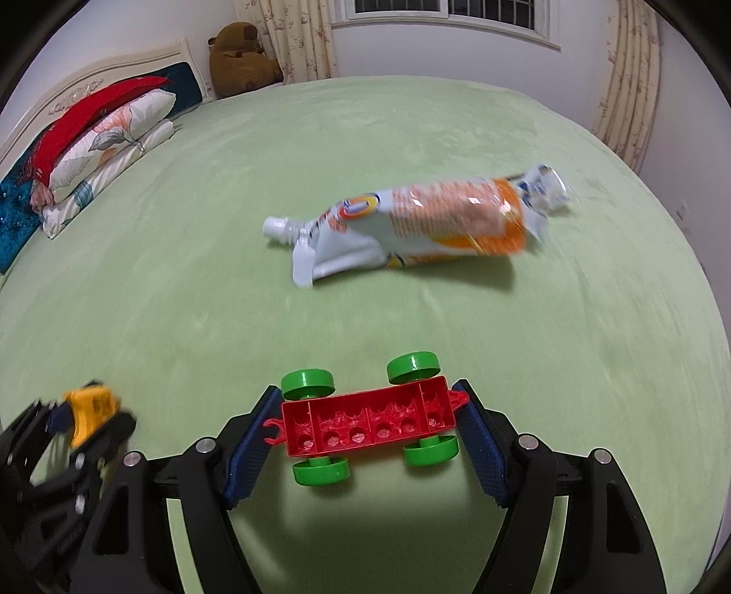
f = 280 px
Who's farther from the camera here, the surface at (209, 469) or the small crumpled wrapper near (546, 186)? The small crumpled wrapper near (546, 186), it's more distant.
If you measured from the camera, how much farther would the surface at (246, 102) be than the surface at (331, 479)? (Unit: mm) It's 763 millimetres farther away.
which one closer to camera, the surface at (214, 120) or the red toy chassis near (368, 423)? The red toy chassis near (368, 423), it seems.
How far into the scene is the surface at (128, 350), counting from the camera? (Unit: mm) It's roughly 145 millimetres from the lens.
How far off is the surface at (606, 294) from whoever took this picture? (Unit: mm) Close to 138 millimetres.
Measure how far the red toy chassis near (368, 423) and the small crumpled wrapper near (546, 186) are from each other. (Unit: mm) Roughly 234 millimetres in a straight line.
